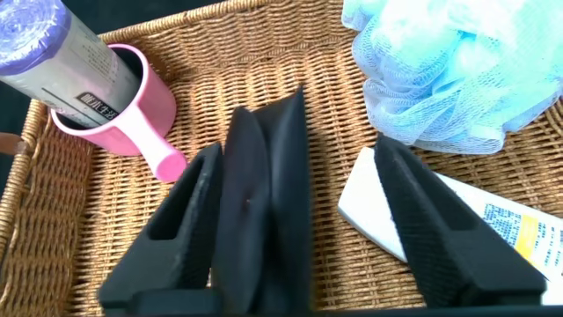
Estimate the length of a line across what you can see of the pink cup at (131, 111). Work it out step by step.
Physical size ≈ 7.9 cm
Edge pixels: (112, 151), (153, 70)
Size in the image = √((153 - 112)² + (151 - 70)²) = 91 px
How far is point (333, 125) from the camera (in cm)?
23.9
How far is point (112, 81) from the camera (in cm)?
21.2
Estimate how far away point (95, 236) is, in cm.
23.9
